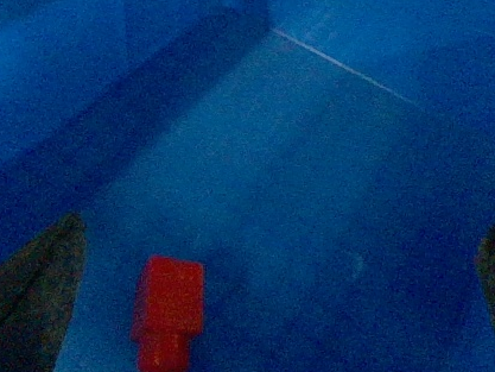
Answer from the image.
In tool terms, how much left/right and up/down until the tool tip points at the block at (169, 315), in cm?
4.5 cm left, 13.7 cm down

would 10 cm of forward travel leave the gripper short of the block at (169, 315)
no

